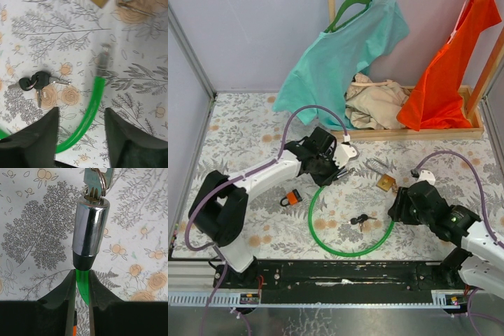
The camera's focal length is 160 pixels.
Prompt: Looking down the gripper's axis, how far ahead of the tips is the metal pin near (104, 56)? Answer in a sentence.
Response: For the fingertips to be even with the metal pin near (104, 56), the arm must advance 85 mm.

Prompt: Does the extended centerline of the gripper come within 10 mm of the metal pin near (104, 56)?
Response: no

